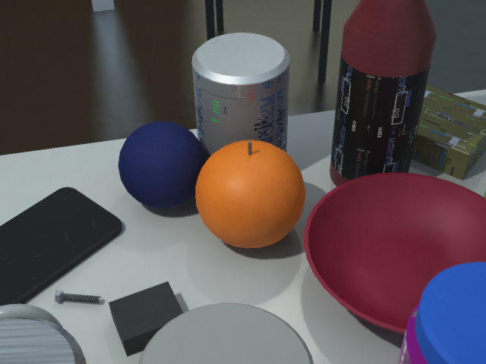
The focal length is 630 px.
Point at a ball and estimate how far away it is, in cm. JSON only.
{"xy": [161, 164], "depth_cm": 46.0}
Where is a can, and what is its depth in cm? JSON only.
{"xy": [241, 91], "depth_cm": 45.2}
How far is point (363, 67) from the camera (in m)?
0.438
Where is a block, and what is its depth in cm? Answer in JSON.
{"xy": [143, 315], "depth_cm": 40.6}
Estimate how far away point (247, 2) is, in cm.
269.5
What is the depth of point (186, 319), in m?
0.298
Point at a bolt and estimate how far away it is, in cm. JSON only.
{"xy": [76, 297], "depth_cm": 43.3}
